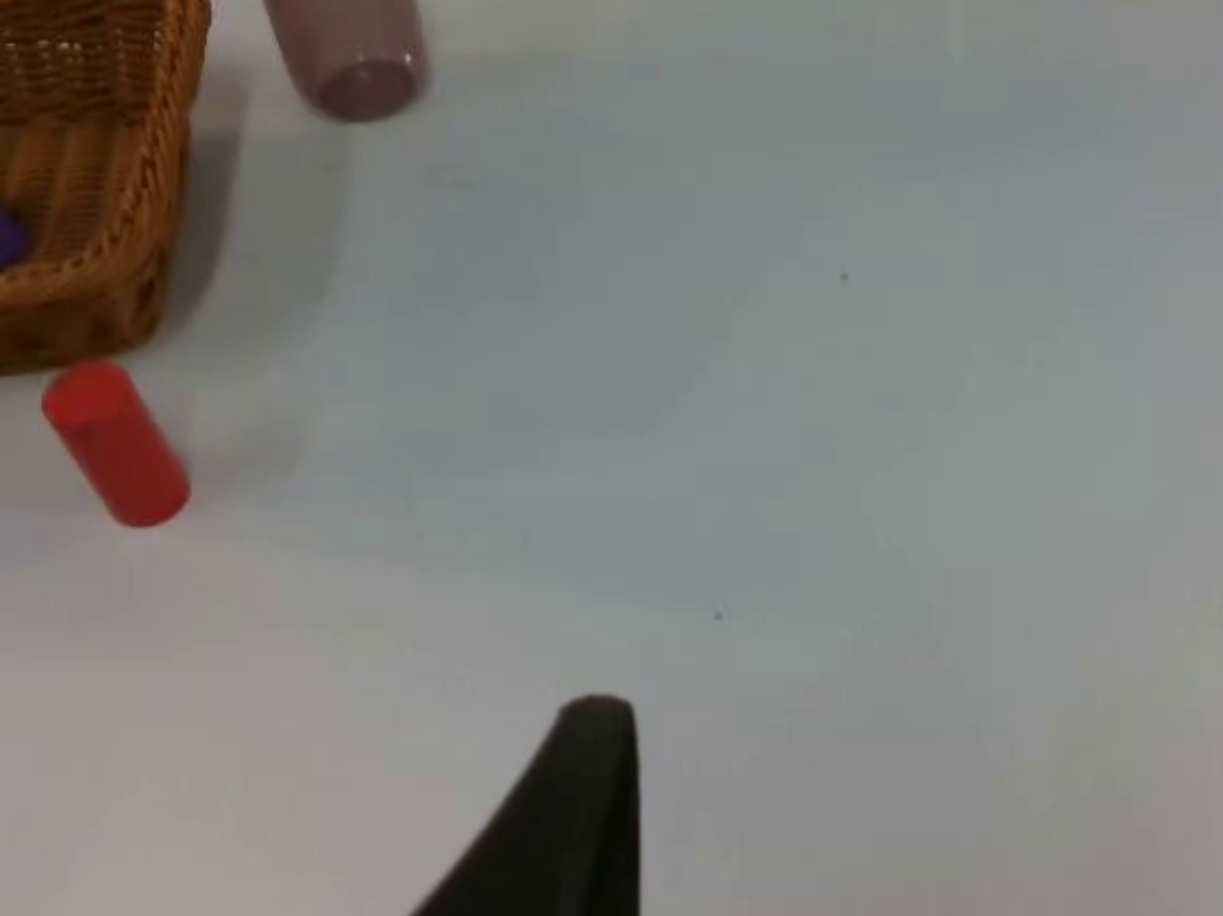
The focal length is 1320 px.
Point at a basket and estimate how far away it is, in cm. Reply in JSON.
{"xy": [103, 46], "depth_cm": 58.8}
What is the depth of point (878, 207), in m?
0.565
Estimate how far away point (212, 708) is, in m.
0.412
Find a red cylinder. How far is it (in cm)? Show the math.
Position in the image: (94, 405)
Opposite edges: (70, 370), (168, 518)
Apparent size = sqrt((168 - 70)^2 + (518 - 370)^2) = 178 px
True size ≈ 6.2 cm
Depth = focal length * true size / apparent size = 1320 * 6.2 / 178 = 46.0 cm
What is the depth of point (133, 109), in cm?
59.9
